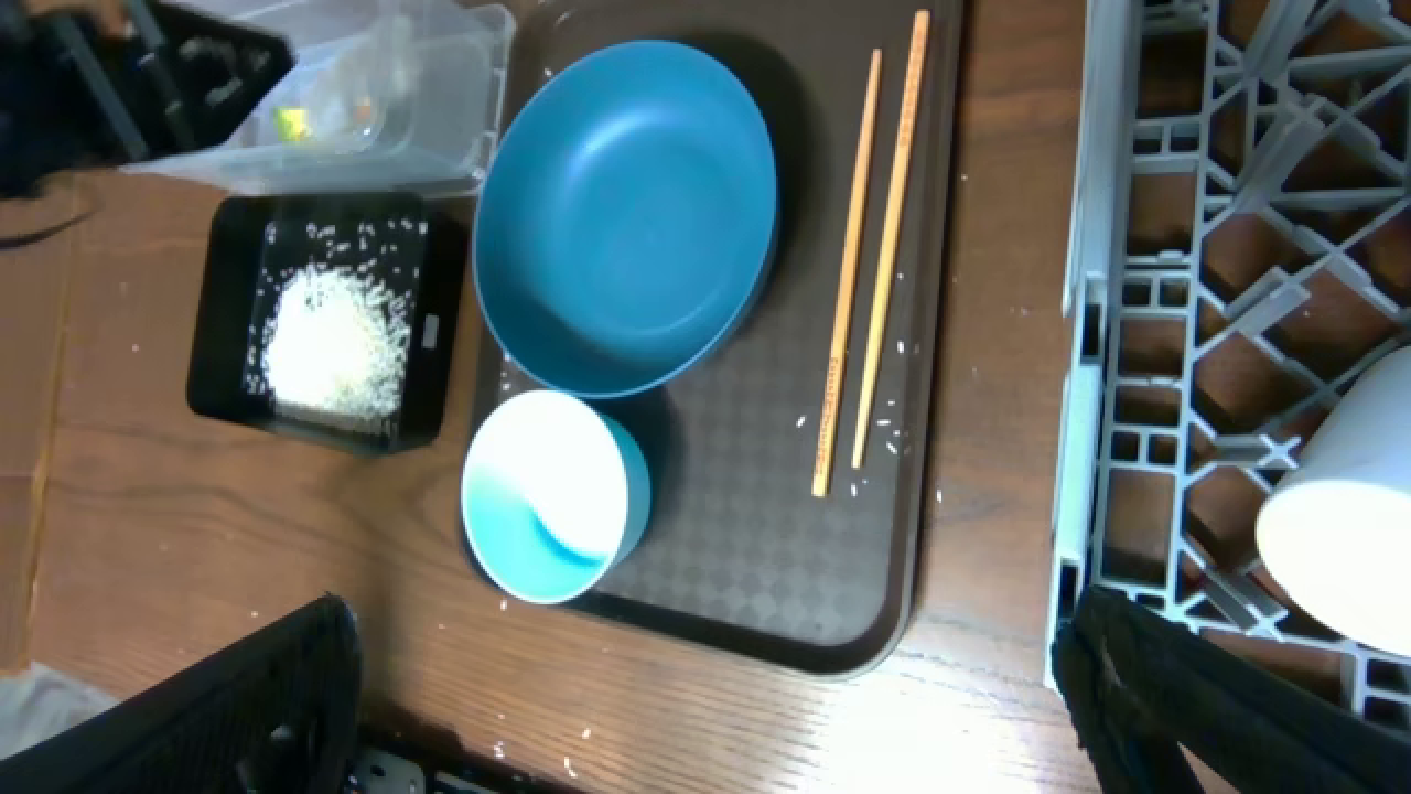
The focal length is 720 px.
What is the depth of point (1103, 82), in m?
0.240
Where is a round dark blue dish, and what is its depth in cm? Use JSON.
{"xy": [629, 199], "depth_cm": 44.2}
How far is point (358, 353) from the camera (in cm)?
55.4
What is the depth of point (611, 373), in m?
0.418
